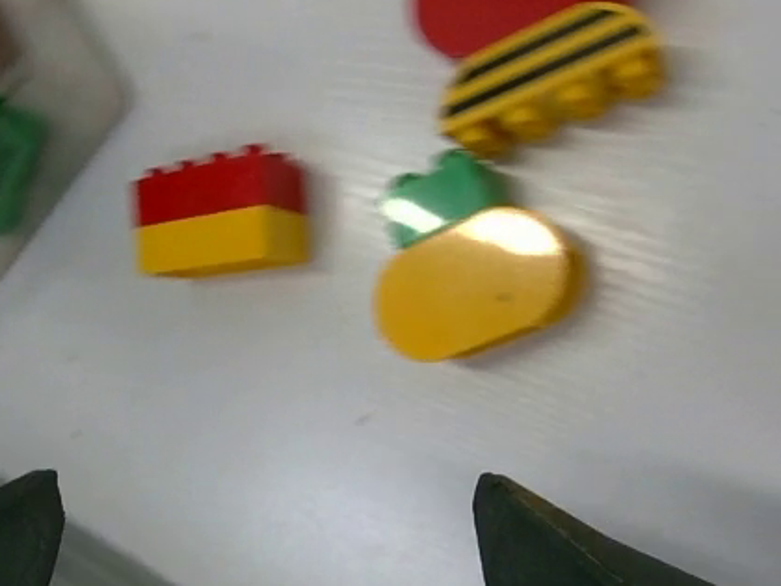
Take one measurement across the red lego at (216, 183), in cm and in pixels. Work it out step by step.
Real size: about 6.8 cm
Endpoints: (136, 190), (303, 177)
Size in the image = sqrt((303 - 136)^2 + (190 - 177)^2) = 168 px
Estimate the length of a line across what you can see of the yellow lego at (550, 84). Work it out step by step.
Real size: about 2.9 cm
Endpoints: (528, 29), (565, 120)
Size in the image = sqrt((565 - 528)^2 + (120 - 29)^2) = 98 px
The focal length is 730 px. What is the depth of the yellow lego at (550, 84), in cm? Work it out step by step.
Depth = focal length * real size / size in the image = 730 * 2.9 / 98 = 21.6 cm
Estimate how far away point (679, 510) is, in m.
0.23
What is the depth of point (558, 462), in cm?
24.6
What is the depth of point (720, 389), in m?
0.22
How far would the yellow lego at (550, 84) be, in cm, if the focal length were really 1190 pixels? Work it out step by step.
Depth = focal length * real size / size in the image = 1190 * 2.9 / 98 = 35.2 cm
